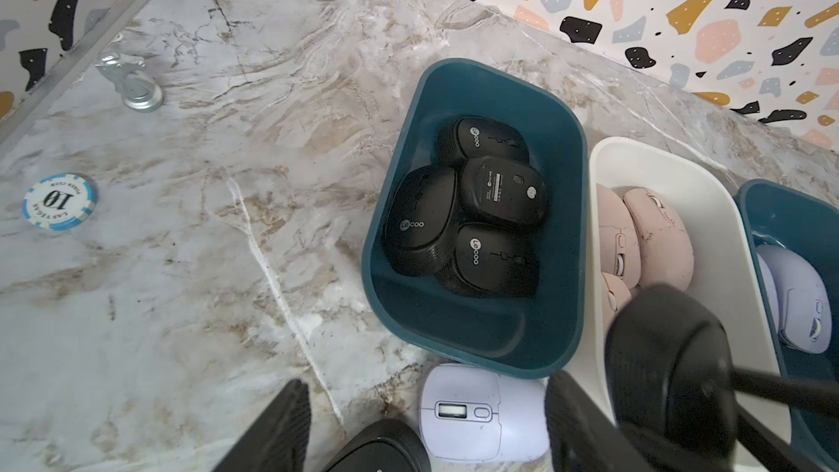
In the end effector's frame, where vertically is the lavender mouse at (x=481, y=412) compared with the gripper's line of pointing?
(a) 5.7 inches down
(b) 5.7 inches up
(a)
How far across, left or right, is the poker chip from the jaws?
(a) 10.4 inches right
(b) 10.4 inches left
(b)
Figure out the distance from the fingertips to the black mouse at (x=376, y=468).
(a) 6.6 inches
(b) 13.7 inches
(a)
how far ahead along the gripper direction is the poker chip
(a) 6.6 inches
(b) 10.3 inches
(a)
You're trying to reach the lavender mouse at (x=481, y=412). Move left or right?
(a) left
(b) right
(b)
How far forward is the lavender mouse at (x=481, y=412), measured from the fingertips along where the gripper points?
(a) 7.9 inches
(b) 3.6 inches
(c) 5.3 inches
(b)
